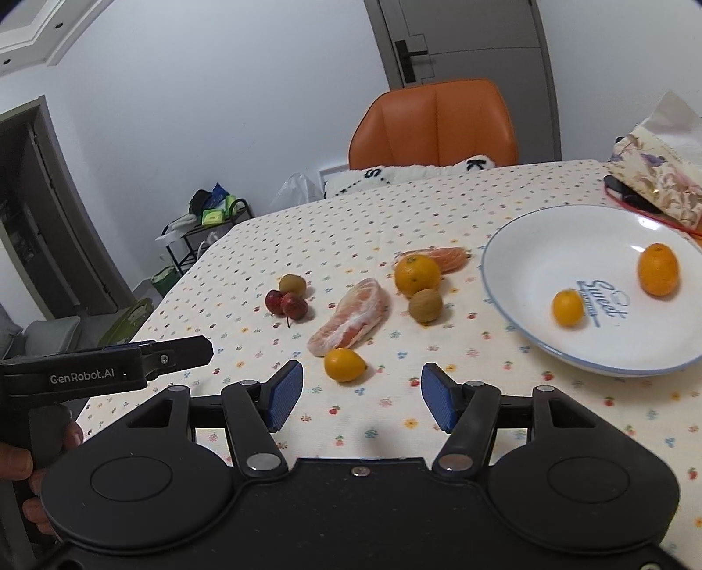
If a flash went off at the camera, which object would its light reach last, the kumquat or the kiwi?
[a] the kumquat
[b] the kiwi
b
Compared with the kiwi, does the kumquat need the focus ring turned more toward infinity?
[a] no
[b] yes
a
Cropping steadily from the right border, which object starts losing pixels first: the brown fruit located at (x=426, y=304) or the kiwi?
[a] the brown fruit
[b] the kiwi
a
Would moving the brown fruit located at (x=426, y=304) a bit to the left, as the camera sees it, bring it sideways closer to the kiwi?
[a] no
[b] yes
b
